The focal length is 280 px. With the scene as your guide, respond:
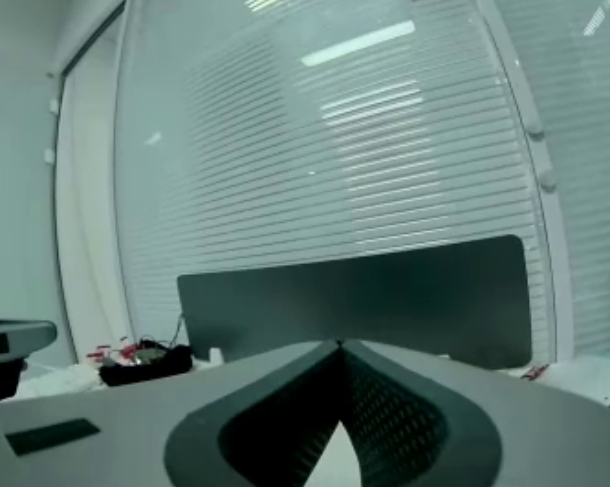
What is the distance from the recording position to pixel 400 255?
0.455m

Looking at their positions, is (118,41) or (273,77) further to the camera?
(118,41)

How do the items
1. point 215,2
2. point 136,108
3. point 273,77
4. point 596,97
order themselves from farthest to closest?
point 136,108 > point 215,2 > point 273,77 > point 596,97

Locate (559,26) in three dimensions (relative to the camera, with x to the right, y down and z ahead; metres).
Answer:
(0.463, -0.395, 0.285)

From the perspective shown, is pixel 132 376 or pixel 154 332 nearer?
pixel 132 376

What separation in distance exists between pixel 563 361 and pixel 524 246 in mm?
224

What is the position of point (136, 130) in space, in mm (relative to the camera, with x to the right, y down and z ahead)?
(-598, -369, 862)

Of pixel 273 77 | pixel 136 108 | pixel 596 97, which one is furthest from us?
pixel 136 108

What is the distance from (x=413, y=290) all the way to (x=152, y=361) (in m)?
0.706

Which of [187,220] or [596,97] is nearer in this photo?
[596,97]

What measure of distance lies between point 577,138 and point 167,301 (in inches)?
42.04

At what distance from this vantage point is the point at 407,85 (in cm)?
45.0

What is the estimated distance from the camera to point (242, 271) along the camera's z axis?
0.622 metres

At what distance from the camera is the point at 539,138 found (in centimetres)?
34.3

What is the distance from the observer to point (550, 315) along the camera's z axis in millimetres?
364

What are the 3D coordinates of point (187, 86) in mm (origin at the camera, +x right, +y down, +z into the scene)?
(-365, -453, 734)

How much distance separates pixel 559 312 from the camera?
0.353 m

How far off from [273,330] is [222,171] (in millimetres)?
398

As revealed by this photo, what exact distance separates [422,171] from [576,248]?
30.7cm

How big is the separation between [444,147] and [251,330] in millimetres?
552

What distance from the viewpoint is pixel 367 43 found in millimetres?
478

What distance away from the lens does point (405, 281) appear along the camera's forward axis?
454 millimetres

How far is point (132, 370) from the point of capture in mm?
667
